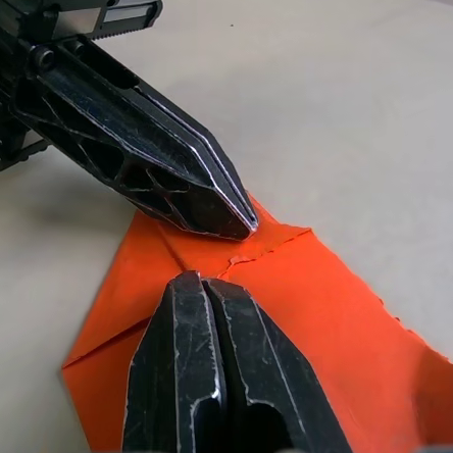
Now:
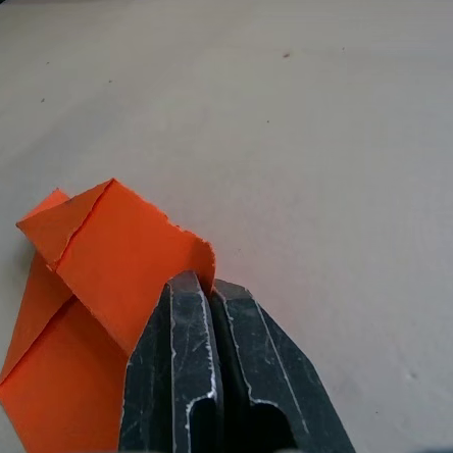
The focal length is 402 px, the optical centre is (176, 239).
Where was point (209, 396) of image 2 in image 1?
on the gripper
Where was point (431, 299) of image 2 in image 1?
out of view
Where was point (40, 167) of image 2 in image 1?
hidden
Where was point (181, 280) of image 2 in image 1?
on the gripper
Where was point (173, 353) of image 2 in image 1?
on the gripper
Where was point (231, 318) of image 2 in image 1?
on the gripper
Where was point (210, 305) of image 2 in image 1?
on the gripper
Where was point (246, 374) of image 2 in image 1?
on the gripper
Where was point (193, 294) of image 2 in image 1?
on the gripper
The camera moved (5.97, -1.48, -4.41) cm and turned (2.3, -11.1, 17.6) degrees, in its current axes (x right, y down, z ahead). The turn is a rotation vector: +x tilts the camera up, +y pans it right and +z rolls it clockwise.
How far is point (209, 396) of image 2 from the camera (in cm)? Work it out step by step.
Match in image 1: it moves with the camera, so can't triangulate
Estimated depth ≈ 5.9 cm
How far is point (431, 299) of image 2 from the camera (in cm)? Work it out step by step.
Match in image 1: out of view, so can't triangulate
Estimated depth ≈ 11.3 cm
